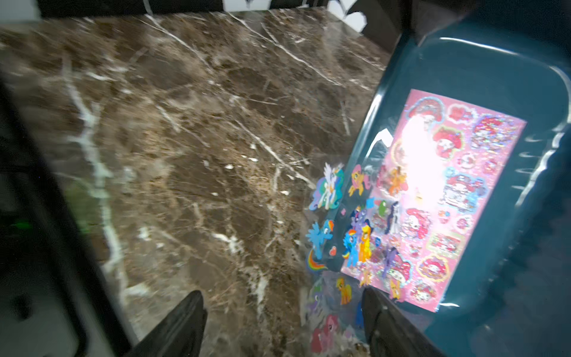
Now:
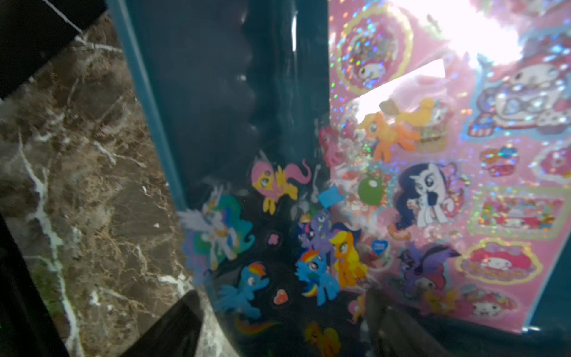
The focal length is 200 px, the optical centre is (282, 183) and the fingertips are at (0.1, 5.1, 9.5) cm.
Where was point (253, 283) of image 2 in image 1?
[326, 232]
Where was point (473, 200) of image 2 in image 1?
[430, 232]
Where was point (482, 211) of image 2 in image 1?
[433, 238]
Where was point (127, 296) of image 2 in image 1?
[180, 240]
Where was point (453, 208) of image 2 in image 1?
[422, 234]
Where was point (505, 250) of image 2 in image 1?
[438, 261]
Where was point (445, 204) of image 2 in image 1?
[419, 230]
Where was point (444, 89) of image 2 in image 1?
[426, 177]
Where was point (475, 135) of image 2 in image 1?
[437, 202]
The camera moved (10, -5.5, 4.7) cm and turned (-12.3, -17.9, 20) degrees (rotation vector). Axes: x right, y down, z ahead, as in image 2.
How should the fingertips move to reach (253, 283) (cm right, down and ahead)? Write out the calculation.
Same point in image 1: (326, 232)
Lens distortion: small
Corrected for the turn = (326, 232) rotated by (12.3, 17.9, -20) degrees = (405, 161)
Shift in x = 405 - 253 = 152 px
Pixels from centre = 405 - 282 = 123 px
Depth = (focal length * move right - pixels from centre * move ahead) / shift = (200 * 10 - 123 * 4.7) / 152 = (2000 - 578.1) / 152 = 1421.9 / 152 = 9.4 cm
Right of the camera ≈ -1.4 cm
Down from the camera ≈ 4.4 cm
Offset = (right, down, depth) - fingertips = (-1.4, 4.4, 9.4) - (0.1, 5.1, 9.5) = (-1.5, -0.7, -0.1) cm
Between the fingers? yes
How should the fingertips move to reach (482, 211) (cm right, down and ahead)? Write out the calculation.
Same point in image 1: (433, 238)
Lens distortion: small
Corrected for the turn = (433, 238) rotated by (12.3, 17.9, -20) degrees = (571, 118)
Shift in y = 118 - 211 = -93 px
Pixels from centre = 118 - 183 = -65 px
Depth = (focal length * move down - pixels from centre * move ahead) / shift = (200 * (-5.5) - (-65) * 4.7) / (-93) = (-1100 - (-305.5)) / (-93) = -794.5 / (-93) = 8.5 cm
Right of the camera = (x - centre x) * depth / focal length = (482 - 282) * 8.5 / 200 = 8.5 cm
Down from the camera = (y - centre y) * depth / focal length = (211 - 183) * 8.5 / 200 = 1.2 cm
Offset = (right, down, depth) - fingertips = (8.5, 1.2, 8.5) - (0.1, 5.1, 9.5) = (8.4, -3.9, -1.0) cm
Between the fingers? no
